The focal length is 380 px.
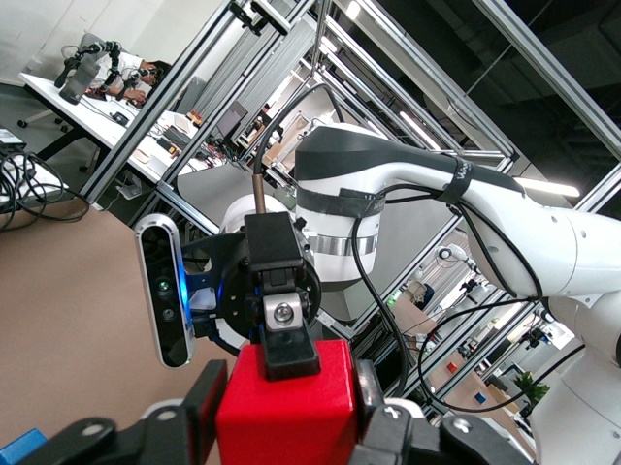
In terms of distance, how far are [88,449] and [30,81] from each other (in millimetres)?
2089

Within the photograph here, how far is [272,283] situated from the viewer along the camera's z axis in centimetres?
16.6

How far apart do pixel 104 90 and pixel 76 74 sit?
0.405 m

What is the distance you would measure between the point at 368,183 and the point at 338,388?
0.302 meters

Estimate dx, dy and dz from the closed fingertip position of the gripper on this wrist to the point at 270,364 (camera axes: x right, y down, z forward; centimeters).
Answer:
(-0.5, -1.7, -3.1)

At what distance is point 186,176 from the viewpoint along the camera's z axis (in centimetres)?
206.1

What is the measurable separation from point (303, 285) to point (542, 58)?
3.686 ft

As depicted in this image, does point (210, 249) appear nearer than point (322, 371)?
No

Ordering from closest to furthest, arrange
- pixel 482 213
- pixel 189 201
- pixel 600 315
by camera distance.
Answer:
pixel 482 213 → pixel 600 315 → pixel 189 201

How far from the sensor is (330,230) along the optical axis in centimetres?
41.7

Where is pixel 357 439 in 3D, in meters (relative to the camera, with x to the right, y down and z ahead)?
(0.015, 0.067, 0.124)

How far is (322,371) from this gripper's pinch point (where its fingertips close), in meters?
0.033

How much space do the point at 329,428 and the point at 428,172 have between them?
34.7 centimetres

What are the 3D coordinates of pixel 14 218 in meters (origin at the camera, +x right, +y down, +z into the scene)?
(-0.667, -0.041, 0.830)

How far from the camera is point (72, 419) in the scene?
1.855 ft

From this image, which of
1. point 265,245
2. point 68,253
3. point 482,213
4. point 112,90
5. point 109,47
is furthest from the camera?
point 112,90

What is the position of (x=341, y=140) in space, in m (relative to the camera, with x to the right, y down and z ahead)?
(0.030, -0.103, 0.403)

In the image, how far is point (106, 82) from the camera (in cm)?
206.5

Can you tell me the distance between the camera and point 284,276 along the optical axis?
6.66 inches

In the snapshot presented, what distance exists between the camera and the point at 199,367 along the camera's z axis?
34.13 inches

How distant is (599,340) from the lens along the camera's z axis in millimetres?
477

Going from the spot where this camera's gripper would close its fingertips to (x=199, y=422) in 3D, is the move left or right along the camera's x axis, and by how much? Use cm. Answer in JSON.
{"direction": "left", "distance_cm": 2.7}

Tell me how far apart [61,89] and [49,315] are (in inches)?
57.64

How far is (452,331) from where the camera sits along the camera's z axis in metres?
1.290

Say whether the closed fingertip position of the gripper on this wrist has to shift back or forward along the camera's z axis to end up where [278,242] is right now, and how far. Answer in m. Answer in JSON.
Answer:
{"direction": "forward", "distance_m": 0.019}

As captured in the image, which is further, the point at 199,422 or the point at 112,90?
the point at 112,90

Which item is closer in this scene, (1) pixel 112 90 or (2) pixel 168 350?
(2) pixel 168 350
